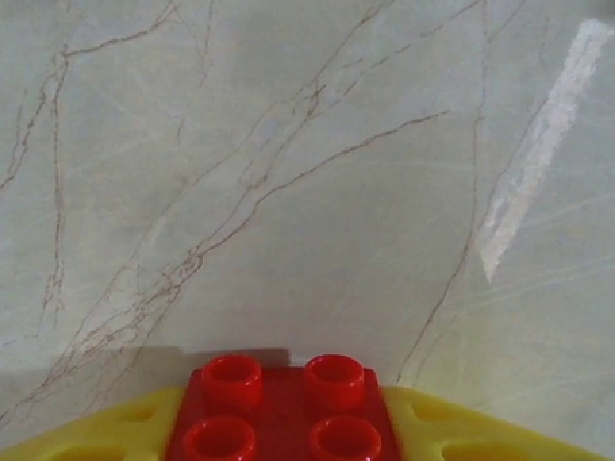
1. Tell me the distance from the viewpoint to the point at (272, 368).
9.2 cm
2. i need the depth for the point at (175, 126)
8.0 cm
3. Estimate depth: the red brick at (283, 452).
7.1 cm
